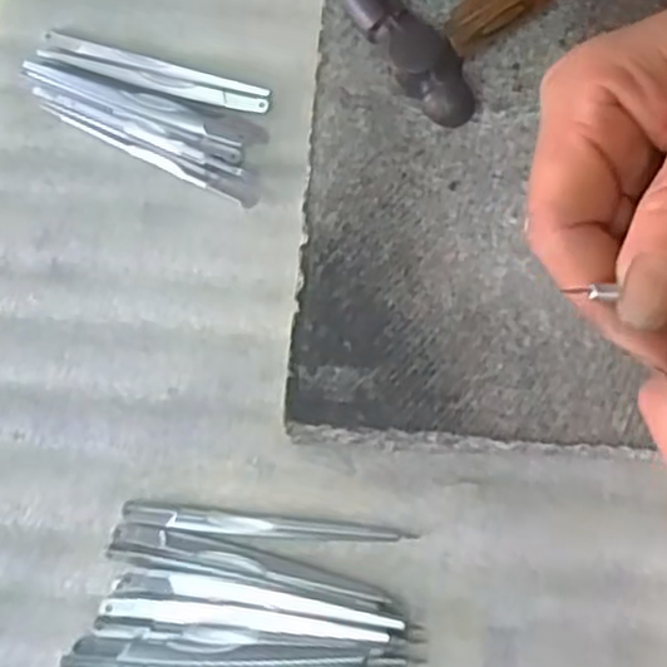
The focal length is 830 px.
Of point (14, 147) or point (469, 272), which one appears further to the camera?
point (14, 147)

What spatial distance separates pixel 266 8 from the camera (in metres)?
0.367

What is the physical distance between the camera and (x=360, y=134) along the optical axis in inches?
11.65

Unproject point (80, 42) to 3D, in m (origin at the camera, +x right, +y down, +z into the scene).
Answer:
(-0.111, -0.130, 0.372)

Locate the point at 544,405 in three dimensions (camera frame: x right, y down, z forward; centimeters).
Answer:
(7.1, 2.3, 27.9)

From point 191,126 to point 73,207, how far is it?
0.058m

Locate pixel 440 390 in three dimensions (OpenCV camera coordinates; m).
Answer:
(0.037, 0.018, 0.282)

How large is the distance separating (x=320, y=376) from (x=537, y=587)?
121mm

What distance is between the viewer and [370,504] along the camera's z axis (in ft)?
1.107

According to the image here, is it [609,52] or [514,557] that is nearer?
[609,52]

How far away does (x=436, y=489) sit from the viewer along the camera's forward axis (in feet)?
1.100

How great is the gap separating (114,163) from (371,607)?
20.5cm

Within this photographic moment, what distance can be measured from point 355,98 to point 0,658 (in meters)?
0.237

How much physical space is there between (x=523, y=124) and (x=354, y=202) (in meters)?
0.068

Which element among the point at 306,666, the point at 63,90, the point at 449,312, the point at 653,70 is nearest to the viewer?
the point at 653,70

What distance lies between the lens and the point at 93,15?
1.221ft

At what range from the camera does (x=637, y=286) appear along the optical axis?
18.0 cm

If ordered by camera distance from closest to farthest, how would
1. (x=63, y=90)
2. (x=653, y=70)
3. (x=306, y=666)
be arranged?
(x=653, y=70)
(x=306, y=666)
(x=63, y=90)

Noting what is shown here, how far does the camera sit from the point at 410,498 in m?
0.336

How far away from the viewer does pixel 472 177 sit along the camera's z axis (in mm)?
290

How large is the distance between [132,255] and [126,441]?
7.3cm

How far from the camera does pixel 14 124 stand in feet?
1.222
